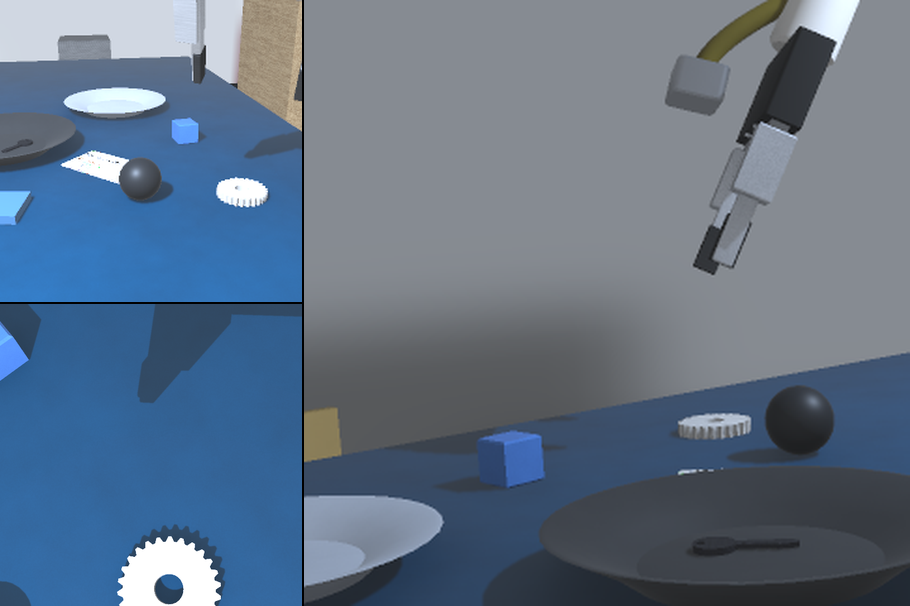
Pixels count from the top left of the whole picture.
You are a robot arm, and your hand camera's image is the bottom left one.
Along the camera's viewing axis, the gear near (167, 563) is 196mm out.
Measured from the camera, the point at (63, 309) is 253mm away.
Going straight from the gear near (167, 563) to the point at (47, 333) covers 150mm.
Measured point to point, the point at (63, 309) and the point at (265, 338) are 120mm apart.
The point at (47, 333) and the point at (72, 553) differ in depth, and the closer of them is the point at (72, 553).
